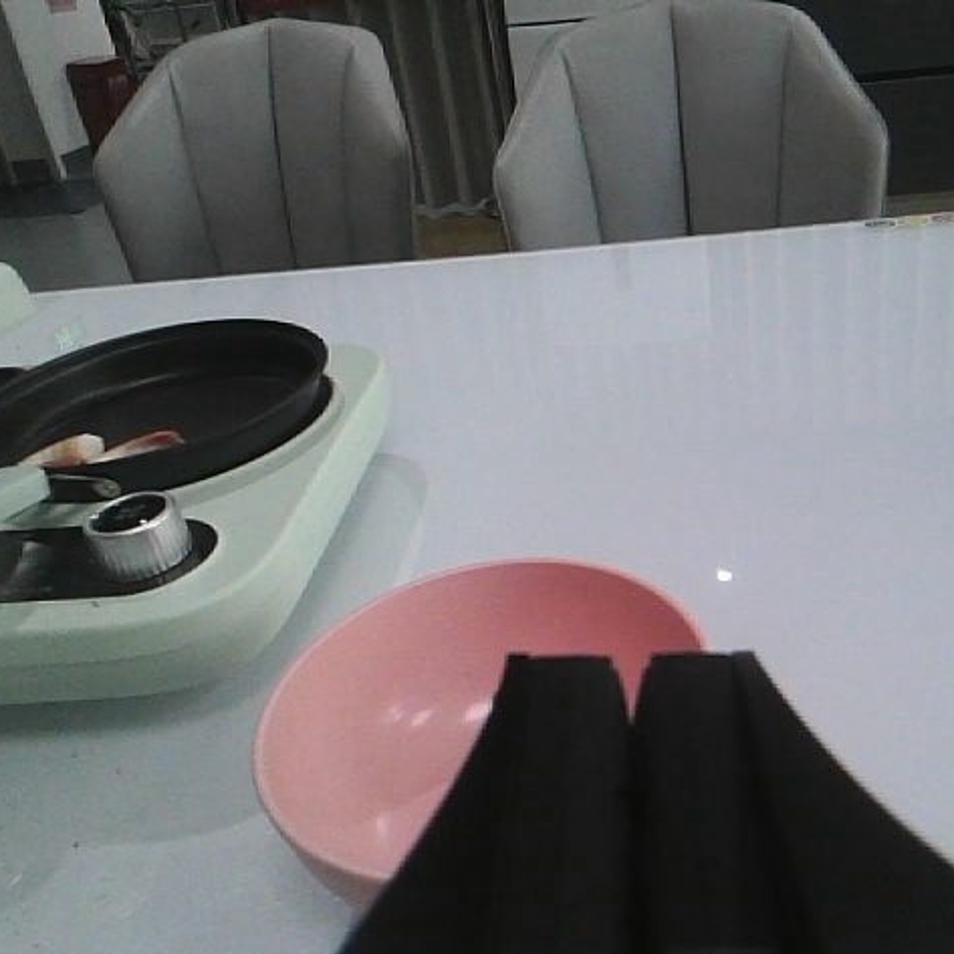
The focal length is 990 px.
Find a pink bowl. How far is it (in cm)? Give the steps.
Position in the image: (374, 717)
Opposite edges: (274, 824), (610, 569)
Apparent size = √((610 − 274)² + (824 − 569)²) = 422 px
Actual size ≈ 13.3 cm
Depth = focal length × actual size ÷ apparent size = 990 × 13.3 ÷ 422 = 31.2 cm
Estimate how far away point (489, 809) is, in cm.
8.4
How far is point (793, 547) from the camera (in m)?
0.45
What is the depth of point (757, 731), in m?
0.09
